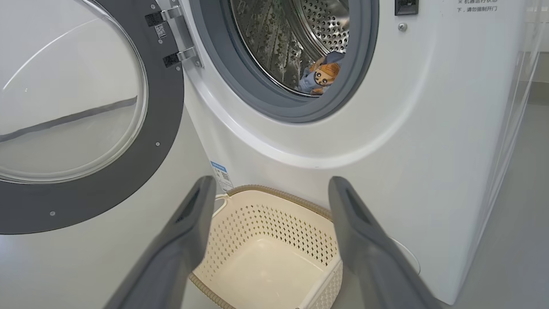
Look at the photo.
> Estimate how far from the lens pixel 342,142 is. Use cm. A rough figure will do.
41 cm.
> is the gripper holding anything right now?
no, its jaws are open and there's nothing gripped between them.
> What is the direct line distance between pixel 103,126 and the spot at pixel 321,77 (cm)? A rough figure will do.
39 cm.
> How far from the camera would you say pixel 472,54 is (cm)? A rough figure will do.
24 cm.
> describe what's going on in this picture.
a front-loading washing machine stands with its round door swung open, and a blue and orange item is visible inside the metal drum. an empty cream basket with perforated sides sits in front of it. two dark gripper fingers reach in from the bottom of the view.
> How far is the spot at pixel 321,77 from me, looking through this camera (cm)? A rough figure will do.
48 cm.
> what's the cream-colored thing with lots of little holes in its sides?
it's a plastic basket.
